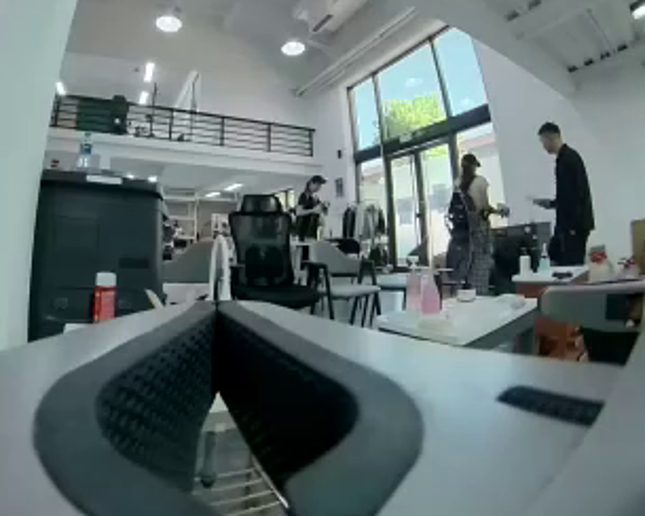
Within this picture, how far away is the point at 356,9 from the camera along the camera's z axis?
206.53 inches

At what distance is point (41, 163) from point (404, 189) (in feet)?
21.41

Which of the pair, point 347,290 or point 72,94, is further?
point 72,94

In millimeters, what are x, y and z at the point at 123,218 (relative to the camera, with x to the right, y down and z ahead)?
(-713, -109, 1015)

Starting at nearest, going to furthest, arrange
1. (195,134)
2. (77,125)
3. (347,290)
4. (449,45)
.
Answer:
(347,290) → (77,125) → (449,45) → (195,134)

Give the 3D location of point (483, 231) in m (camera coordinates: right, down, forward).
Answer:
(1.709, -0.206, 3.511)

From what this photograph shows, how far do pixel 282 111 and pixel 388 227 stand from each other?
3.71 metres

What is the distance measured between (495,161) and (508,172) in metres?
0.60

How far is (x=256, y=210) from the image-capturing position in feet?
8.13

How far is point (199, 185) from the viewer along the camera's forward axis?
681.8cm

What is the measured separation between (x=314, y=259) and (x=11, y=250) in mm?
2129

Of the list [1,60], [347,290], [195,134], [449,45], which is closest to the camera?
[1,60]

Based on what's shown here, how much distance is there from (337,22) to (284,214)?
5.48 metres

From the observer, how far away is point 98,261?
963mm

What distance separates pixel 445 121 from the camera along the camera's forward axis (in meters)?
5.59

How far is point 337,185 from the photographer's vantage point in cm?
762.6

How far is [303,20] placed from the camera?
568.2cm

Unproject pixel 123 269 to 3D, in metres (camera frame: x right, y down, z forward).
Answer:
(-0.703, 0.081, 1.036)

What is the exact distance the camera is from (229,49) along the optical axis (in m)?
6.01

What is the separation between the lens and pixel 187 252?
5.990ft

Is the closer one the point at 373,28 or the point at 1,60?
the point at 1,60

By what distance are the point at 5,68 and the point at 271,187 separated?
293.43 inches

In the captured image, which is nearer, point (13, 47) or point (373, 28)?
point (13, 47)
